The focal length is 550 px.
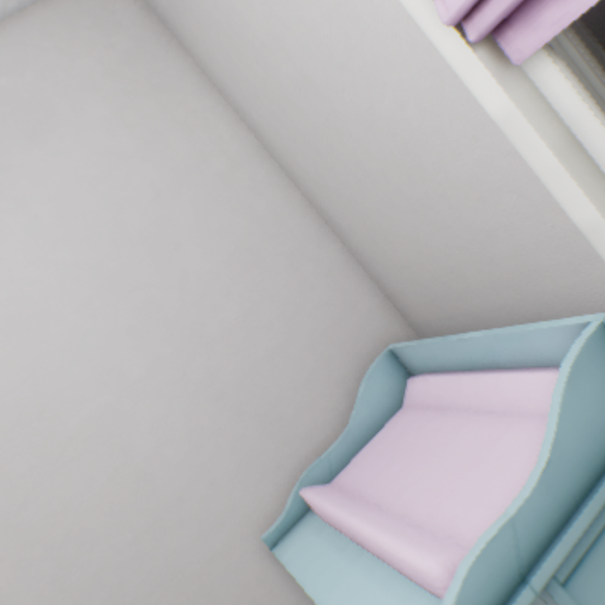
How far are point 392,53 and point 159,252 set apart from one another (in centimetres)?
89

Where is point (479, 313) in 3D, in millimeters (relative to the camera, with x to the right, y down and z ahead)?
(480, 29, 1512)

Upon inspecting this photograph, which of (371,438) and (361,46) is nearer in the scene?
(361,46)

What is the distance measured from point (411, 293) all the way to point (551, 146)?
0.77 m

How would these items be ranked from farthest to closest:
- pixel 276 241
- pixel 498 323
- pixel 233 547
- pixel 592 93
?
pixel 276 241 → pixel 233 547 → pixel 498 323 → pixel 592 93

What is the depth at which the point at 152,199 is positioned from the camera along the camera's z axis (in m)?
1.66

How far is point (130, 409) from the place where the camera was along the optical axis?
5.12ft

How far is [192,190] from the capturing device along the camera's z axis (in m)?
1.71

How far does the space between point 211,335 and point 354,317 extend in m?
0.48

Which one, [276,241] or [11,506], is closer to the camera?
[11,506]

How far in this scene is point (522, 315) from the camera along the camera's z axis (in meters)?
1.38

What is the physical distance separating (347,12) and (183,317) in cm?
94

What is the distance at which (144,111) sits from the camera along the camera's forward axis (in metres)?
1.69

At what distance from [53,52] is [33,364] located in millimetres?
951

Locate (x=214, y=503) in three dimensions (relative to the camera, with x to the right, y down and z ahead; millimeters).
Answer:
(-259, 585, 1597)

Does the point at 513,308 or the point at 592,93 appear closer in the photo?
the point at 592,93

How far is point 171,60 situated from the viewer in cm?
174

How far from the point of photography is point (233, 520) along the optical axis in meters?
1.61

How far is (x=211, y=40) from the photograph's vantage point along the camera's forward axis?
5.25ft

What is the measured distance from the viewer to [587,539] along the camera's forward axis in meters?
0.90

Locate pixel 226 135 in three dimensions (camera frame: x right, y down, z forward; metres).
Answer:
(-0.25, -0.54, 1.77)

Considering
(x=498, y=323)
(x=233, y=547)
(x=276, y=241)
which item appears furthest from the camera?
(x=276, y=241)

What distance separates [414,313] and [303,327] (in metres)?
0.36
